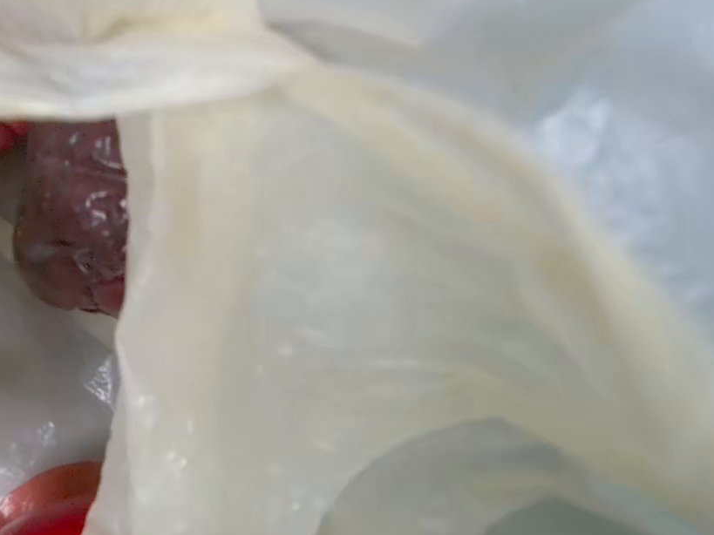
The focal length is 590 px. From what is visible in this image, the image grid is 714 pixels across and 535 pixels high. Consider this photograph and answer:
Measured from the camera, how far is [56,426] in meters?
0.141

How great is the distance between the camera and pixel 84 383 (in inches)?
5.71

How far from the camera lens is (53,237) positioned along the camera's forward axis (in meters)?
0.093

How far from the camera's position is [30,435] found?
0.455ft

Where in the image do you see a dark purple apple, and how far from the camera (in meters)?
[72,212], 0.089 meters
